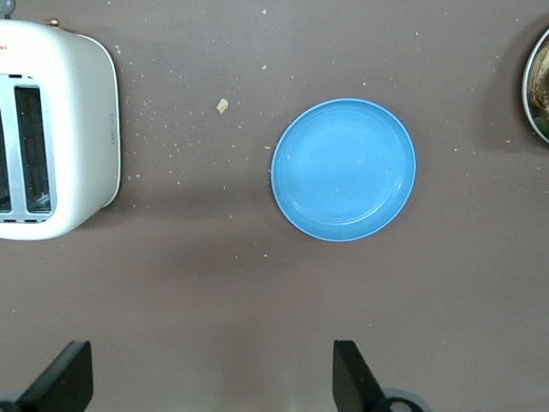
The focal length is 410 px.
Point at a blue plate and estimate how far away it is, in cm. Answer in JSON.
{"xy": [343, 164], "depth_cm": 57.2}
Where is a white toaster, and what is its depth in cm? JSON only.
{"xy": [31, 103], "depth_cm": 42.3}
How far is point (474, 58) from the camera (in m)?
0.54
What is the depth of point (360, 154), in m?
0.57
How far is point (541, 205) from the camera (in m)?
0.59
